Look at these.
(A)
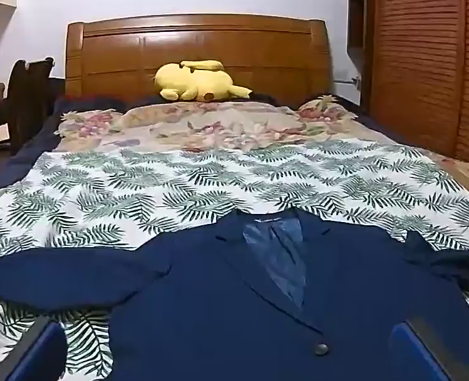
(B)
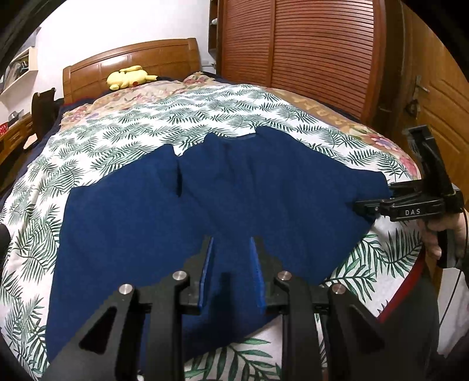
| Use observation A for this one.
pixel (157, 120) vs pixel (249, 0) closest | pixel (157, 120) |
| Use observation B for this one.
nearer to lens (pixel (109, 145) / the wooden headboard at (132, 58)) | pixel (109, 145) |
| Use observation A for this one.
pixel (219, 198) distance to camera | 0.85 m |
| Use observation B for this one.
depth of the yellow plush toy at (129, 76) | 1.11 m |
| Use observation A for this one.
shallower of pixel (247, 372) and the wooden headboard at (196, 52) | pixel (247, 372) |
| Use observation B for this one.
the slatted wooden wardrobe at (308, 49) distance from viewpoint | 0.66 m |
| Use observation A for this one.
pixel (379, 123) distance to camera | 1.59 m |
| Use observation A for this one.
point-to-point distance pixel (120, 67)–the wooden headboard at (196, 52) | 0.41 m |
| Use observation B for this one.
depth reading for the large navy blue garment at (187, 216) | 0.22 m |
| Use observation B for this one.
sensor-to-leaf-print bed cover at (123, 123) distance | 0.57 m |
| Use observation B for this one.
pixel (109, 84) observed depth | 1.04 m |
